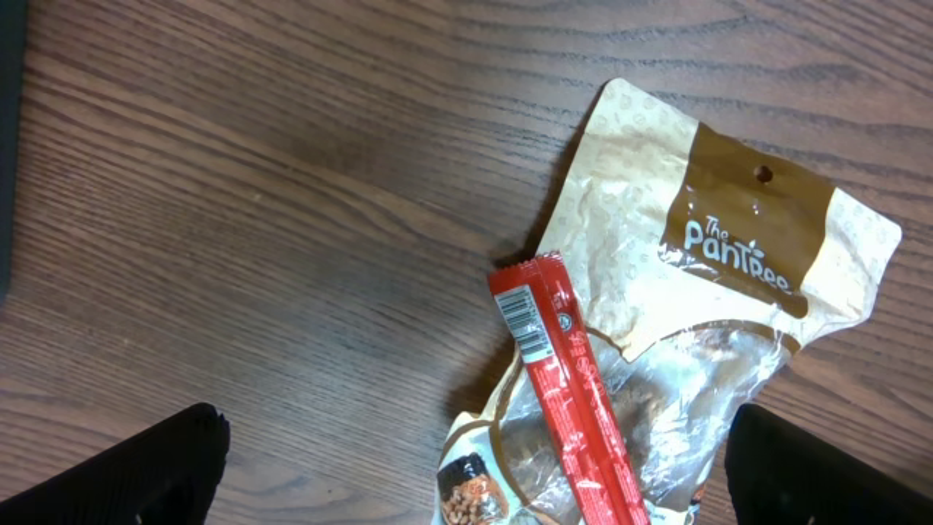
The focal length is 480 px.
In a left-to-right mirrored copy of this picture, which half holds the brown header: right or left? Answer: Left
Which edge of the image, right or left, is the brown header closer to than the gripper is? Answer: Right
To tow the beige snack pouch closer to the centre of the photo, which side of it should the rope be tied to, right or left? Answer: Left
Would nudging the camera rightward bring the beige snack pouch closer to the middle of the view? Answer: Yes
